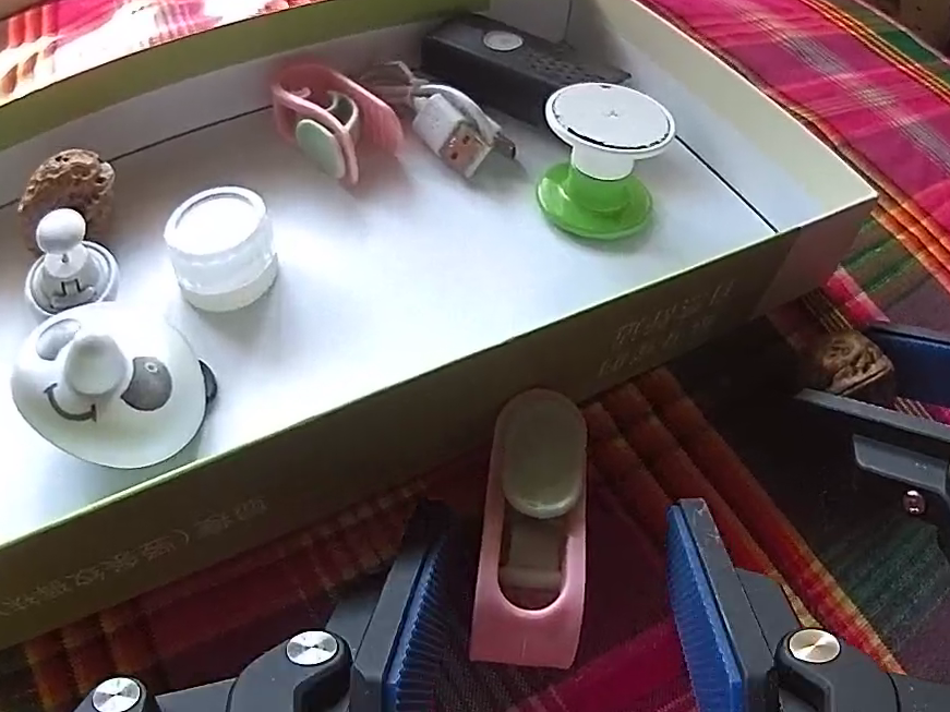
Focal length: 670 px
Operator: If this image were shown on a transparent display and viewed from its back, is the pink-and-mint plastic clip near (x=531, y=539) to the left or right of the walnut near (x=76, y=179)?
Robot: left
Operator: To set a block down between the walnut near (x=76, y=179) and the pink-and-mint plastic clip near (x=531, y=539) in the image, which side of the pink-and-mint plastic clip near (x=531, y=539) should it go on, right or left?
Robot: left
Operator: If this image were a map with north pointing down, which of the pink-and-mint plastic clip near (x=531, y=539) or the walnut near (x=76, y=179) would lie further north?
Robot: the pink-and-mint plastic clip
